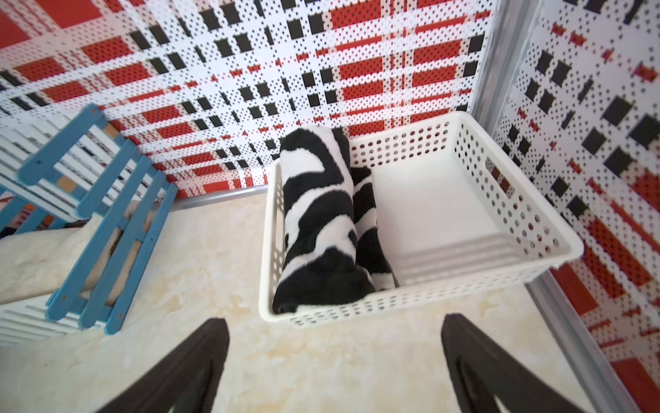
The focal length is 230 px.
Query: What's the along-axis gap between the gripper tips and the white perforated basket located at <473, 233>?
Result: 9.3 in.
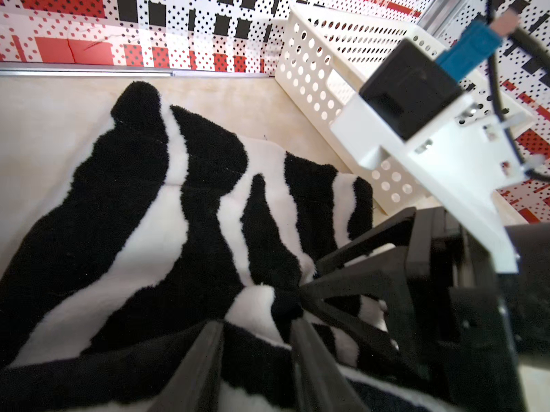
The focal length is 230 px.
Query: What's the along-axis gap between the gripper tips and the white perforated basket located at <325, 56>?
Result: 9.0 in.
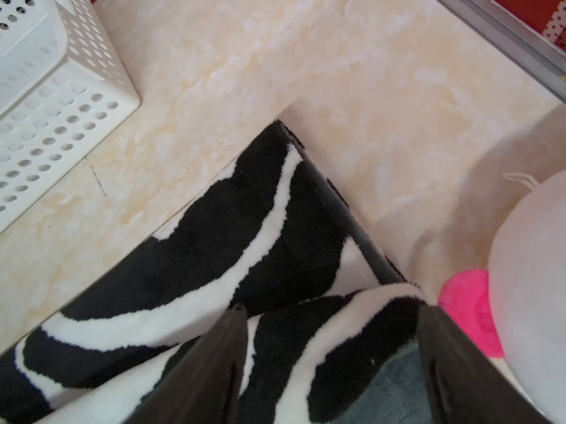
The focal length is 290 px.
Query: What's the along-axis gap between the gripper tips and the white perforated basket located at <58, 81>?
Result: 7.1 in.
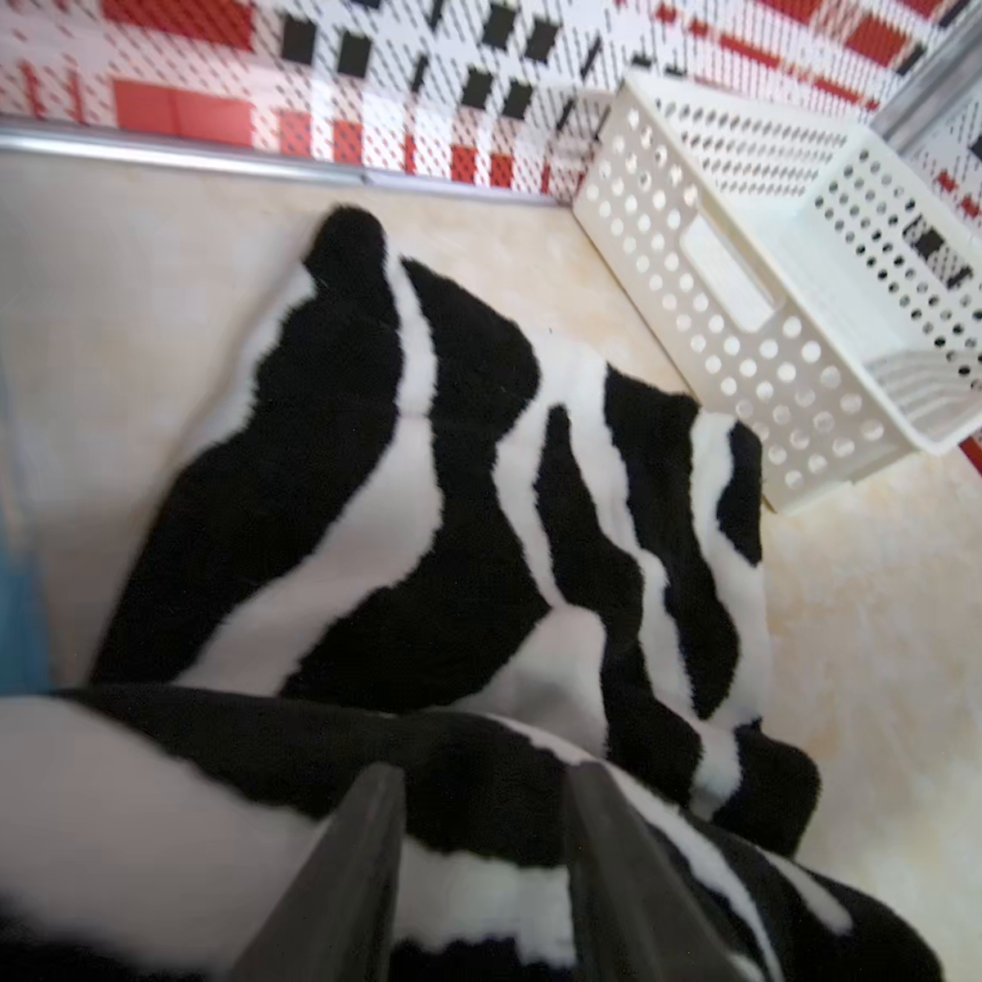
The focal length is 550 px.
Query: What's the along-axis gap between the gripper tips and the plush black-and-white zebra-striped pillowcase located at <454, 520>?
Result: 4.9 in.
